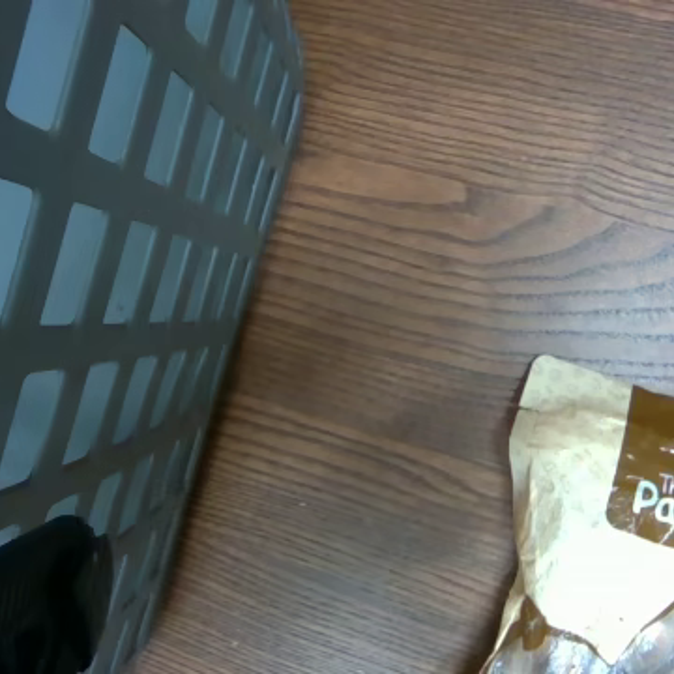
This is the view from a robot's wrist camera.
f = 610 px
Q: how far is the grey plastic basket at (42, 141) away from the gripper tips
In m, please. Tell me briefly.
A: 0.109 meters away.
Q: Say whether the arm needs to shift left or right to align with the packet. Answer in a sentence.
A: Pretty sure it's right.
Q: 0.2 meters forward along the gripper axis — would that still leave it short of the packet? Reply YES or NO.
A: NO.
